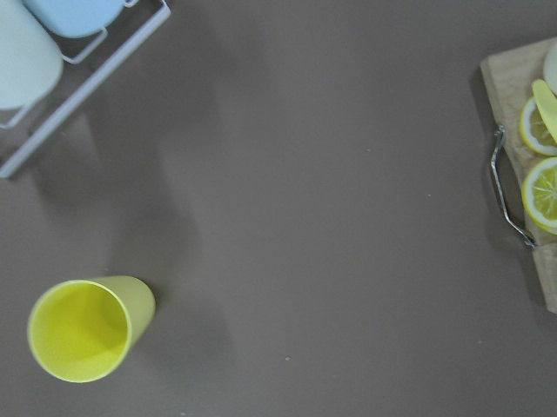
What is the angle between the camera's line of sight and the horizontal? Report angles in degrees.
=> 88°
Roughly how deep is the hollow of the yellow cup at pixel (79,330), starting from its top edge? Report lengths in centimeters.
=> 8 cm
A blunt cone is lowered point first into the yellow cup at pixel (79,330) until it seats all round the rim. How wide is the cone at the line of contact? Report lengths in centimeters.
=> 7 cm
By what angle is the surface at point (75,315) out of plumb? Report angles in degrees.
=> 8°
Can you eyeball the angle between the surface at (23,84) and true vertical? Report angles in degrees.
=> 22°
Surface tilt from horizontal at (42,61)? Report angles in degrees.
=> 74°
